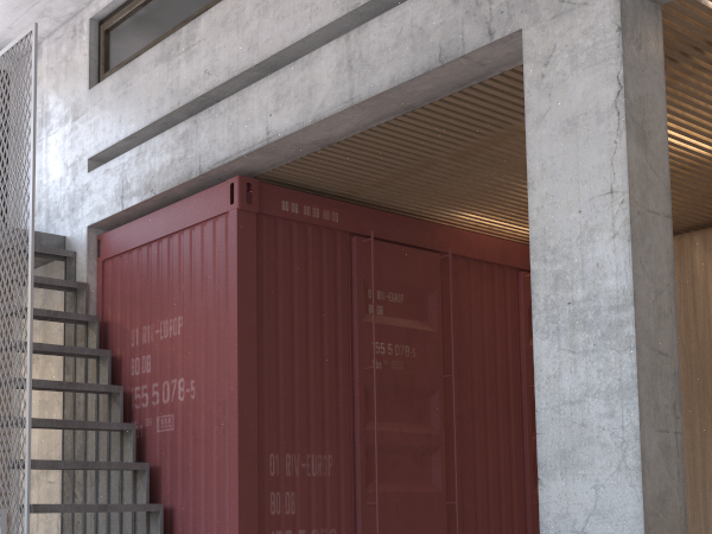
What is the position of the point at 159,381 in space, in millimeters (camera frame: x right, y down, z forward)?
(-1421, 823, 7423)

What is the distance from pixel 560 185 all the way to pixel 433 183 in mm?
2649

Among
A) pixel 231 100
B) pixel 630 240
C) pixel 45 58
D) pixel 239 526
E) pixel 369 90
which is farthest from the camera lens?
pixel 45 58

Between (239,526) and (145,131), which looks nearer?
(239,526)

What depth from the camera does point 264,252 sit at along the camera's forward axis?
707 cm

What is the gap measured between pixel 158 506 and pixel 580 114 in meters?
3.89

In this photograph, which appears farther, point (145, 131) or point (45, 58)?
point (45, 58)

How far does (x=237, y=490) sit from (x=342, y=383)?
1206 mm

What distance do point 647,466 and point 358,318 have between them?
11.0 feet

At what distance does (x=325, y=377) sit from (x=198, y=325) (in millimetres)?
956

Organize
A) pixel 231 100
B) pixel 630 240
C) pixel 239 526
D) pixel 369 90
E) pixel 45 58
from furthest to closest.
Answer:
pixel 45 58 > pixel 231 100 > pixel 239 526 > pixel 369 90 > pixel 630 240

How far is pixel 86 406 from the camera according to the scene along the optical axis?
26.0 feet

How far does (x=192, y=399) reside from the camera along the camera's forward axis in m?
7.08

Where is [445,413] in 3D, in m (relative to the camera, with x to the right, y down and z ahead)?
(0.69, 1.13, 8.01)

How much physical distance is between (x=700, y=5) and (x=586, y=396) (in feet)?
6.19

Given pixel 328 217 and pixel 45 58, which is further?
pixel 45 58

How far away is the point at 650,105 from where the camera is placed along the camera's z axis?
16.0 ft

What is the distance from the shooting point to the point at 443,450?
7859 millimetres

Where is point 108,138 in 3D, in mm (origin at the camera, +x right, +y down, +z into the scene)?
(-1936, -1004, 8192)

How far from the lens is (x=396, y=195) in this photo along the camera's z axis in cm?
775

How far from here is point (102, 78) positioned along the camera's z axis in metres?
8.53

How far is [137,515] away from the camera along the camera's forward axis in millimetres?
7202

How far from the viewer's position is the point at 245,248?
6.93m
